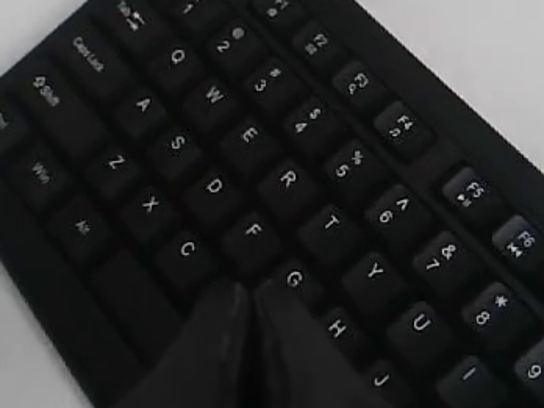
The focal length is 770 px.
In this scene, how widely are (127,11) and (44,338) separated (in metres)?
0.111

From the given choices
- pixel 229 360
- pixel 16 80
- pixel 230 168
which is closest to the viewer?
pixel 229 360

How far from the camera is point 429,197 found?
226mm

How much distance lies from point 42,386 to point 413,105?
14.5 centimetres

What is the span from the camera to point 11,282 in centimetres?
25.4

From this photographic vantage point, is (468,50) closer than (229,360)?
No

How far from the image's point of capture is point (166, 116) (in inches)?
9.56

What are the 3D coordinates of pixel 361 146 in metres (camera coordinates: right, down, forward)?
(0.027, -0.017, 0.230)

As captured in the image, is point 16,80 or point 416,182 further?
point 16,80

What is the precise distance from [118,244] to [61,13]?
9.5 cm

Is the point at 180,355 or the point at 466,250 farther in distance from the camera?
the point at 466,250

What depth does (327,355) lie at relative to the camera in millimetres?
93

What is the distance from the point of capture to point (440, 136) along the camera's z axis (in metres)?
0.230

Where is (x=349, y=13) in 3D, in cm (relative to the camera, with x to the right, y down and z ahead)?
(2.4, -6.0, 24.2)

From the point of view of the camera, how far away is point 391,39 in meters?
0.238

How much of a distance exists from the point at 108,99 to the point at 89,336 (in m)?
0.075

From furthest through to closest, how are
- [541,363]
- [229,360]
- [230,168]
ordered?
[230,168] > [541,363] > [229,360]

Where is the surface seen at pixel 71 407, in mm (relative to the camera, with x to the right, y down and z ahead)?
(-63, 63, 243)

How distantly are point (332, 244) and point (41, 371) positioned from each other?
102 mm

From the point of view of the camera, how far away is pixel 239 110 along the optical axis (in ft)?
0.785

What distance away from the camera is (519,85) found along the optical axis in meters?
0.250

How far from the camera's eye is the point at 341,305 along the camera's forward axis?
0.222 meters

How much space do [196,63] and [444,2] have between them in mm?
87
